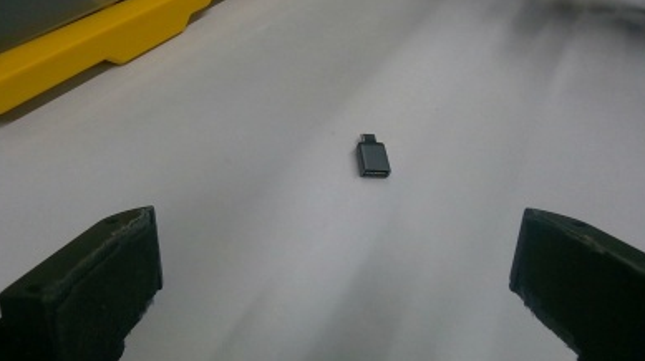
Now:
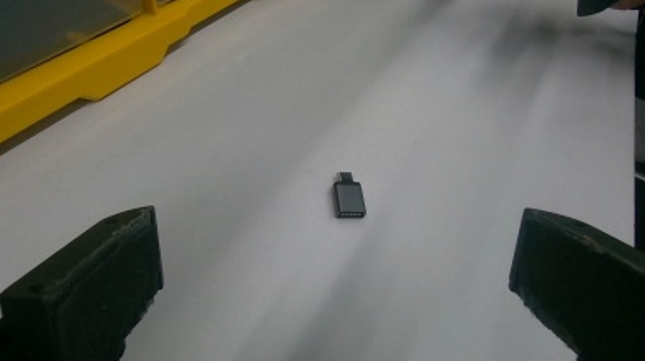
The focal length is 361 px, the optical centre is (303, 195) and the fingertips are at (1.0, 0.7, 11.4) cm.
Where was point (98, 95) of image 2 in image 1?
[123, 58]
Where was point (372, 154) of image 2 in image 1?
[393, 119]
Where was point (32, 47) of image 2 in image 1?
[61, 5]
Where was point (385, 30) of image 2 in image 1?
[404, 6]
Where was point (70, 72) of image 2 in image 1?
[97, 31]
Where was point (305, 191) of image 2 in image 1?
[328, 151]
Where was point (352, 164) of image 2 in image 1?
[374, 128]
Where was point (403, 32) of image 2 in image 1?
[422, 8]
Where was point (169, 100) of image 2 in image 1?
[193, 65]
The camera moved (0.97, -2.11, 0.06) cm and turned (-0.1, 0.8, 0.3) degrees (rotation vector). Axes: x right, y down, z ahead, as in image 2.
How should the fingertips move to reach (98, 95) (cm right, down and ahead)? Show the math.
In image 1: (123, 58)
Lens distortion: small
Without the rotation = (123, 58) rotated by (0.1, -0.8, -0.3) degrees = (116, 57)
Parallax in y = 57 - 95 = -38 px
Pixels from centre = 57 - 195 = -138 px
Depth = (focal length * move down - pixels from centre * move ahead) / parallax = (361 * (-2.11) - (-138) * 0.06) / (-38) = (-761.71 - (-8.28)) / (-38) = -753.43 / (-38) = 19.8 cm
Right of the camera ~ -11.4 cm
Down from the camera ~ -5.6 cm
Offset = (right, down, depth) - fingertips = (-11.4, -5.6, 19.8) - (1.0, 0.7, 11.4) = (-12.4, -6.3, 8.4) cm
Is that point where the fingertips would close? no
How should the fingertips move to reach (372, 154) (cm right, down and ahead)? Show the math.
In image 1: (393, 119)
Lens distortion: small
Without the rotation = (393, 119) rotated by (0.1, -0.8, -0.3) degrees = (387, 118)
Parallax in y = 118 - 154 = -36 px
Pixels from centre = 118 - 195 = -77 px
Depth = (focal length * move down - pixels from centre * move ahead) / parallax = (361 * (-2.11) - (-77) * 0.06) / (-36) = (-761.71 - (-4.62)) / (-36) = -757.09 / (-36) = 21.0 cm
Right of the camera = (x - centre x) * depth / focal length = (372 - 303) * 21.0 / 361 = 4.0 cm
Down from the camera = (y - centre y) * depth / focal length = (154 - 195) * 21.0 / 361 = -2.4 cm
Offset = (right, down, depth) - fingertips = (4.0, -2.4, 21.0) - (1.0, 0.7, 11.4) = (3.0, -3.1, 9.6) cm
Is that point where the fingertips would close? no
